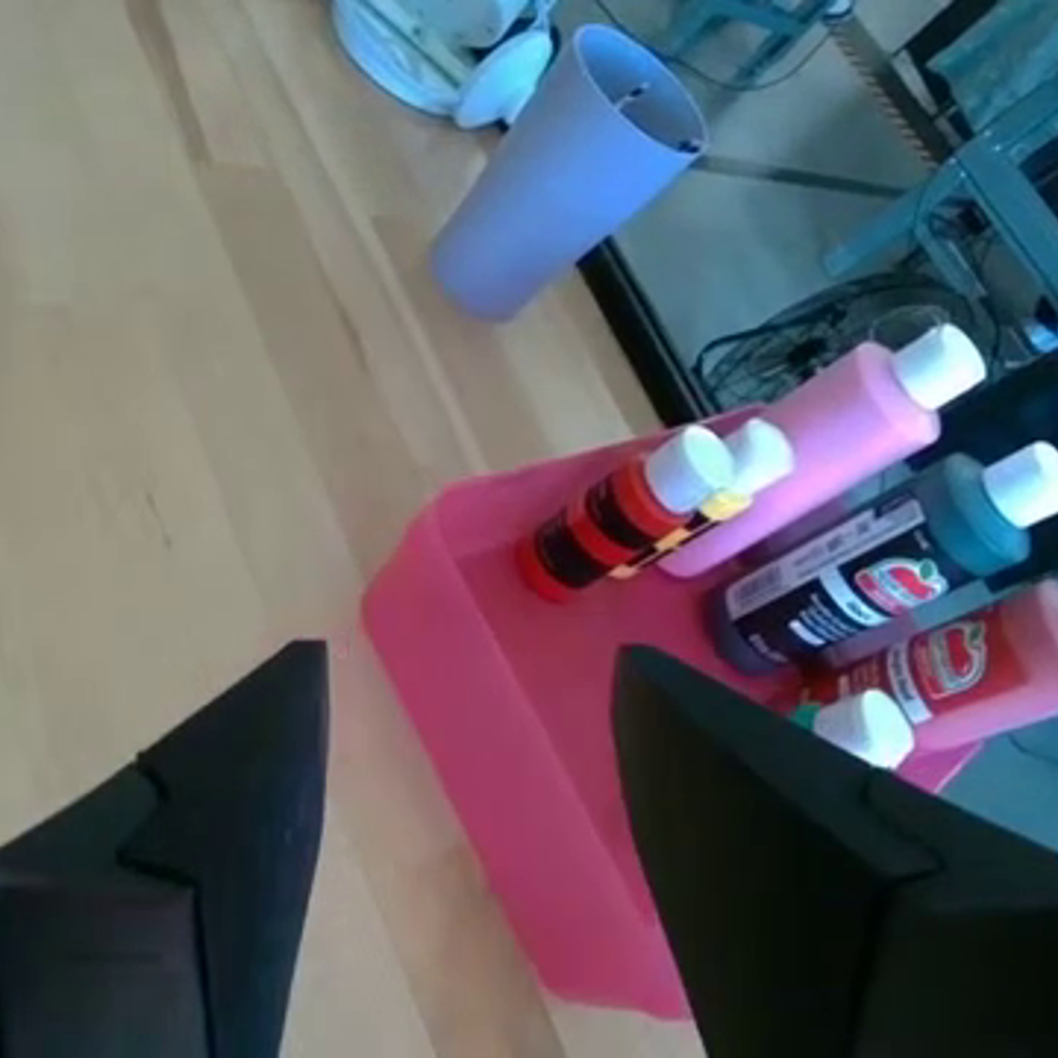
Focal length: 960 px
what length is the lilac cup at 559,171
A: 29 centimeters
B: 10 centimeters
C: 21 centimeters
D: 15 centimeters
D
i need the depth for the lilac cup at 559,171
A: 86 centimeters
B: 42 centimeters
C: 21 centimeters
B
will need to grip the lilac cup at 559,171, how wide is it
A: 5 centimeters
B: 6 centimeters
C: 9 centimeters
B
